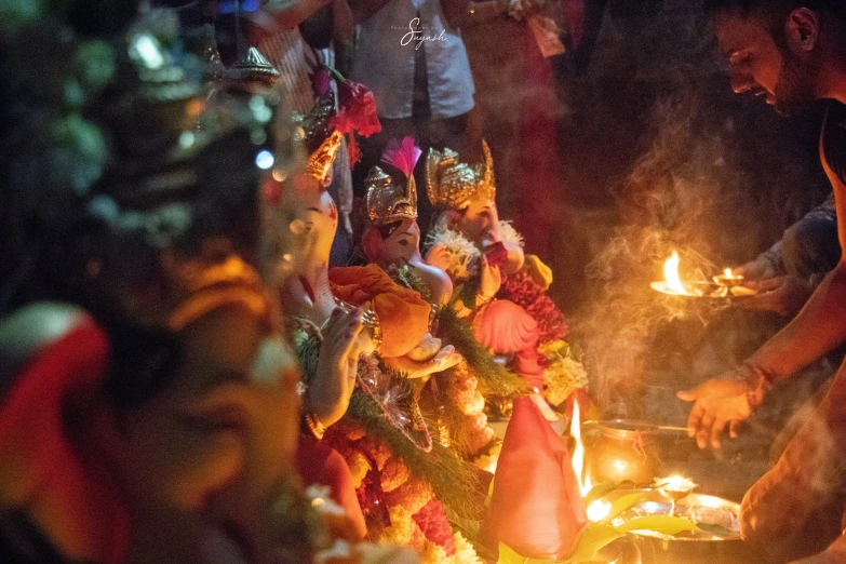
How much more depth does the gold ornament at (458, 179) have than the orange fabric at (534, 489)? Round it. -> 0.6 m.
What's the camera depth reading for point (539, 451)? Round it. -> 1.8 m.
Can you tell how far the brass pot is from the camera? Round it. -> 2.2 m.
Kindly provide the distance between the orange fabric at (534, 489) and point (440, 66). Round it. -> 0.9 m.
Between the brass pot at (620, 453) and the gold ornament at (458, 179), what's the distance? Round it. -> 0.6 m.
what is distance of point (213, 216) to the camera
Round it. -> 1.2 m.
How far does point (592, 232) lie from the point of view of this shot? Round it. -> 3.0 m.
